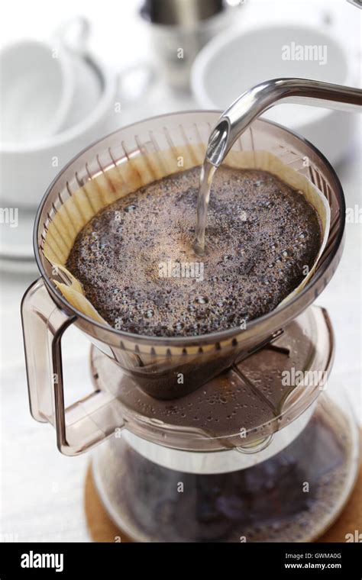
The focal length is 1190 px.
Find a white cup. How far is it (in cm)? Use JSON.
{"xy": [274, 62], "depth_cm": 66.8}
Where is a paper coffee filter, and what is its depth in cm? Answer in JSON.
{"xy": [142, 178], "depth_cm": 46.7}
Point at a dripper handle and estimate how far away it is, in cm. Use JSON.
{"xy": [50, 378], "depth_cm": 46.0}
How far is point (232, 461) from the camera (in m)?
0.475
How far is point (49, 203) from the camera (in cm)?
44.2
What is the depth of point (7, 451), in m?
0.577
